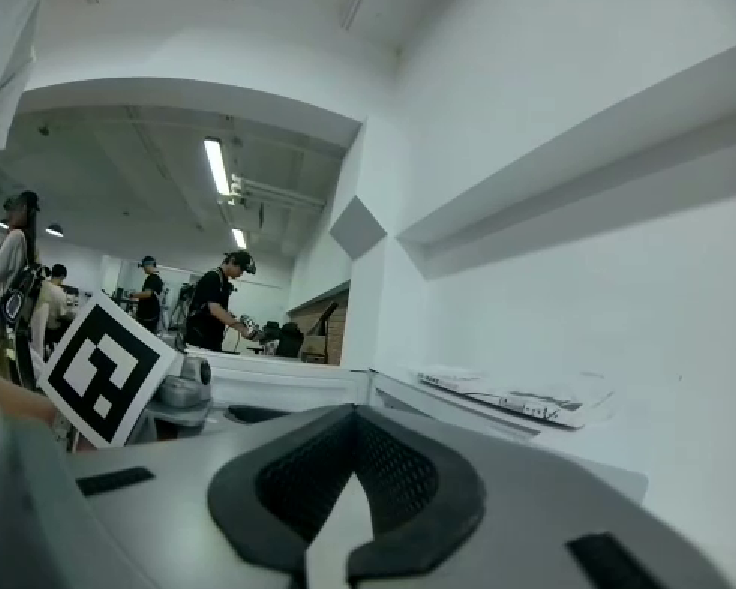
**Please identify which of pixel 571,270 and pixel 291,435 is nearest the camera.**
Pixel 291,435.

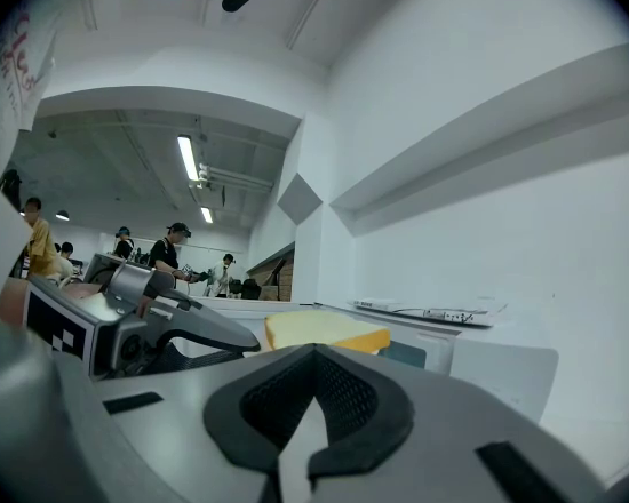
**Please identify which of pixel 357,279 and pixel 444,346 is nearest the camera.**
Pixel 444,346.

